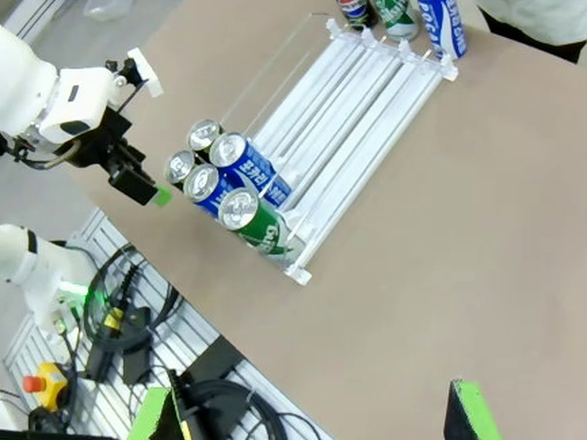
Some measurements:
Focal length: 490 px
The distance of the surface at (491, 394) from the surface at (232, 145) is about 17 inches.
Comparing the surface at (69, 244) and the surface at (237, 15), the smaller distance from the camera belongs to the surface at (237, 15).
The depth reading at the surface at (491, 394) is 19 inches.
